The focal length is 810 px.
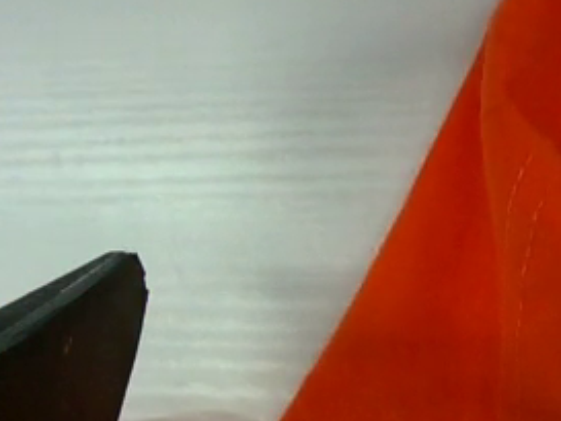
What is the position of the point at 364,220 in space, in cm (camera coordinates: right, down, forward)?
(2.0, 0.2, 19.1)

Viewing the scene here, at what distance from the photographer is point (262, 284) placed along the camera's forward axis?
198 millimetres

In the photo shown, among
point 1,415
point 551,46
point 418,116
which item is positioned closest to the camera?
point 1,415

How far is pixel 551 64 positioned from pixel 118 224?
112mm

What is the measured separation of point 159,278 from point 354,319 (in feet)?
0.174

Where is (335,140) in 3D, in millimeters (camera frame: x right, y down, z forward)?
(14, -17, 193)

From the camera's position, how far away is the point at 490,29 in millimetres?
177

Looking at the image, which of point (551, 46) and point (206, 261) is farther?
point (206, 261)

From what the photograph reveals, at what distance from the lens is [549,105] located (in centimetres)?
16.6

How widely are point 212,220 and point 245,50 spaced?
4.3 cm

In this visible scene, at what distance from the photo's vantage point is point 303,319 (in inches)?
7.69

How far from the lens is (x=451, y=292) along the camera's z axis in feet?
0.575

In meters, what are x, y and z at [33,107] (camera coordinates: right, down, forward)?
(-0.063, -0.027, 0.216)

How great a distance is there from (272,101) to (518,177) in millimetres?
64

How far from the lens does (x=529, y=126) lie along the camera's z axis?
16.4cm

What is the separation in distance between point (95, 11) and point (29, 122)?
33 millimetres

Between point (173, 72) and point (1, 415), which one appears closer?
point (1, 415)

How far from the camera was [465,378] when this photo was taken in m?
0.174

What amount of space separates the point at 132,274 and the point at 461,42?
0.302 feet

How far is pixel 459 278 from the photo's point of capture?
0.175m

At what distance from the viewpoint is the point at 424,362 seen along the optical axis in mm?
176

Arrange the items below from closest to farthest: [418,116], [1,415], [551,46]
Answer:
[1,415], [551,46], [418,116]
